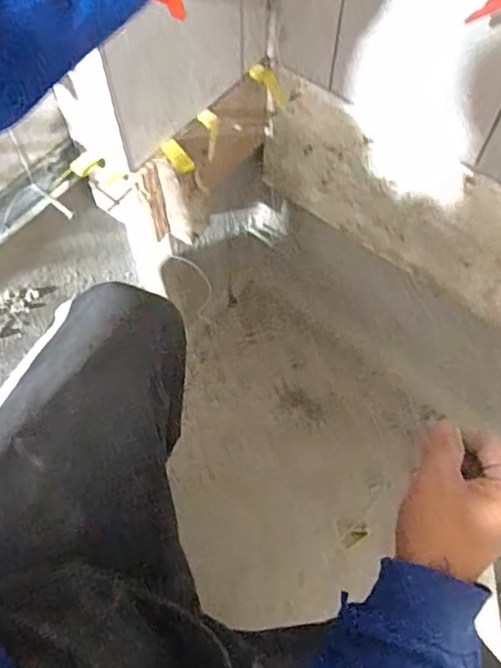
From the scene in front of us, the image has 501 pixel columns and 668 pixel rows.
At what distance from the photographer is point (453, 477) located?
0.345 metres

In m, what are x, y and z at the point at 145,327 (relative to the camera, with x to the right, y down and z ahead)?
(-0.097, -0.004, 0.518)

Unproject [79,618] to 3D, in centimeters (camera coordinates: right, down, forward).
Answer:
(-13.5, 22.5, 41.8)

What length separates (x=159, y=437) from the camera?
494mm

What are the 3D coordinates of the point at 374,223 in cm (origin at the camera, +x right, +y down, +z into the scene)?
(13.3, -11.6, 63.6)

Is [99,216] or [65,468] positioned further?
[99,216]

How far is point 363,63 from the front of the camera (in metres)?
0.517

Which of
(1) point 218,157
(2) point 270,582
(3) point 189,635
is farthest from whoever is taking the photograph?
(2) point 270,582

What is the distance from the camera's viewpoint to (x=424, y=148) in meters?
0.530

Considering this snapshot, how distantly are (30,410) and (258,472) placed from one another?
38.8 centimetres

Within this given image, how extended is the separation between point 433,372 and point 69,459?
536 mm

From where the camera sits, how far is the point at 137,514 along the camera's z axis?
0.475 meters

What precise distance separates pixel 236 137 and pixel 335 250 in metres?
0.237

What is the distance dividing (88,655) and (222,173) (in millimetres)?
483

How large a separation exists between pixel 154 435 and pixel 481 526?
0.277 meters

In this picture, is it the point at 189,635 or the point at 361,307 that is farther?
the point at 361,307

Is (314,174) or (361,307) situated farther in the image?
(361,307)

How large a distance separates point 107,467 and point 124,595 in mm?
107

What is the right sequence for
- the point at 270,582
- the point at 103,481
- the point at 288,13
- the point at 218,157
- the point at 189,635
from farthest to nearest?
the point at 270,582 → the point at 218,157 → the point at 288,13 → the point at 103,481 → the point at 189,635

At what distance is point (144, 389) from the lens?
0.488 meters

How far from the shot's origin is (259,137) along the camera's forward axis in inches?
25.51

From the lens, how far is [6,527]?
0.432 meters

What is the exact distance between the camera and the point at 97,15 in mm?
237
